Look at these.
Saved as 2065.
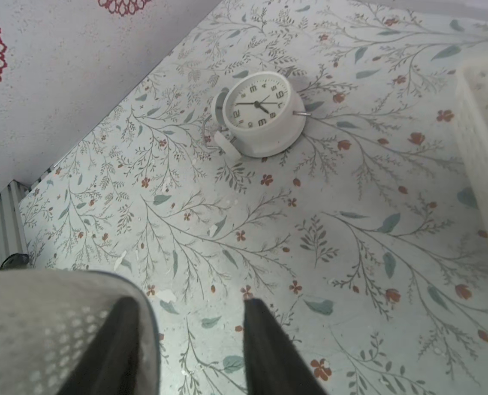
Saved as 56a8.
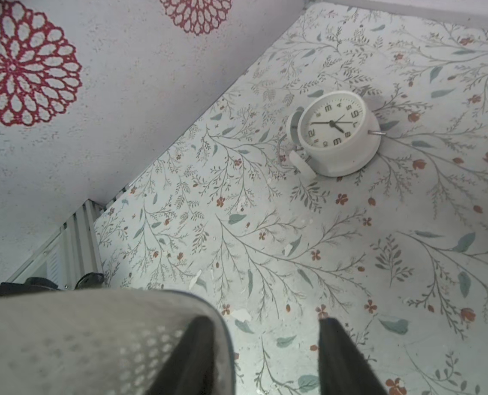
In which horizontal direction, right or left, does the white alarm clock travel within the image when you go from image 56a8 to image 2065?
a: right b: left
b
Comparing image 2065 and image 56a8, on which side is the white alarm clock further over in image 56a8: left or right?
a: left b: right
b
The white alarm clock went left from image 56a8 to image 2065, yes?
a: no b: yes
b
